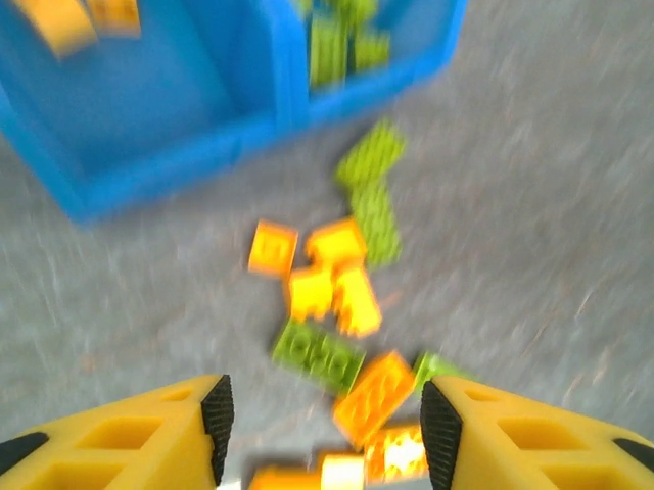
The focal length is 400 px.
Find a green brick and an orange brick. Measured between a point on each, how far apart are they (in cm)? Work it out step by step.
Green brick: pixel (317, 356), depth ≈ 29.4 cm
Orange brick: pixel (374, 393), depth ≈ 30.3 cm
Gap in the image plane ≈ 5.3 cm
Depth gap = 30.3 - 29.4 = 0.9 cm
Total distance = √(gap in the image plane² + depth gap²) = √(5.3² + 0.9²) = 5.4 cm
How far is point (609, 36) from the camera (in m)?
0.486
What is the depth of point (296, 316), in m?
0.296
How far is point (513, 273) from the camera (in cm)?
38.2
